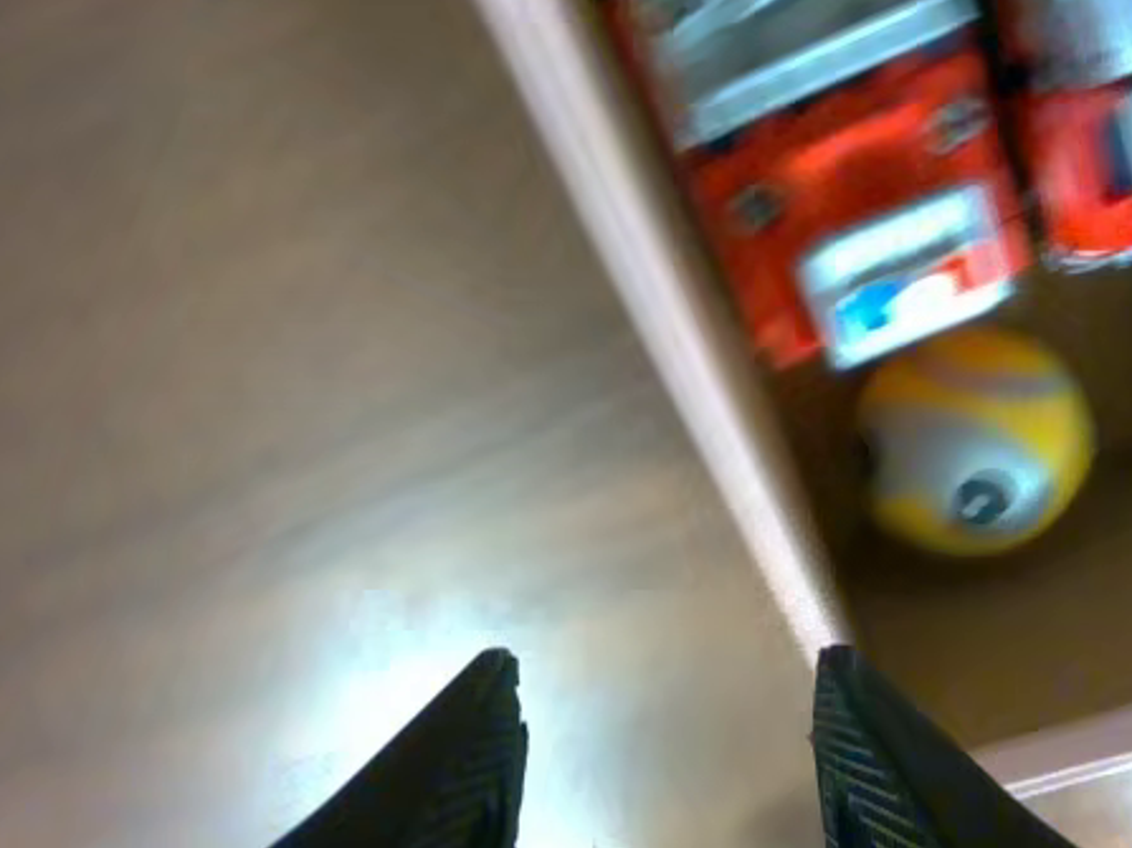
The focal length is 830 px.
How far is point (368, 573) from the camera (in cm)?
28.1
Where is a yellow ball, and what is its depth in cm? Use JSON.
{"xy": [973, 413], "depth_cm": 19.2}
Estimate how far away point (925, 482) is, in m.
0.197
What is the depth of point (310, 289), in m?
0.240
